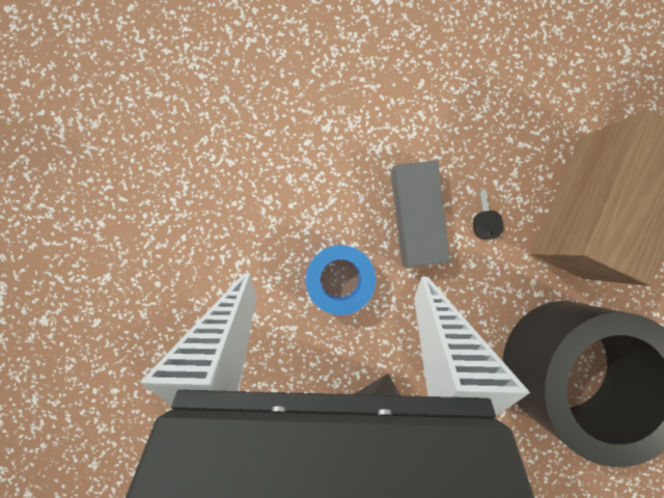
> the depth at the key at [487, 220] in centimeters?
24.8 cm
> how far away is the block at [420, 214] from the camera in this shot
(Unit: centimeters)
23.2 cm
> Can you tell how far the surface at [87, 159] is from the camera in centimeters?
24.0 cm
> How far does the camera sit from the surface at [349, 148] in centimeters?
24.8 cm
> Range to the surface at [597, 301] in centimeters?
25.4 cm
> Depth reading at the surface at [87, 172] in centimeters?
24.0 cm
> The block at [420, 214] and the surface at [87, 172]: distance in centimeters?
27.0 cm
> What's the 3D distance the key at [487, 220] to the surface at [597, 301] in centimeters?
12.0 cm
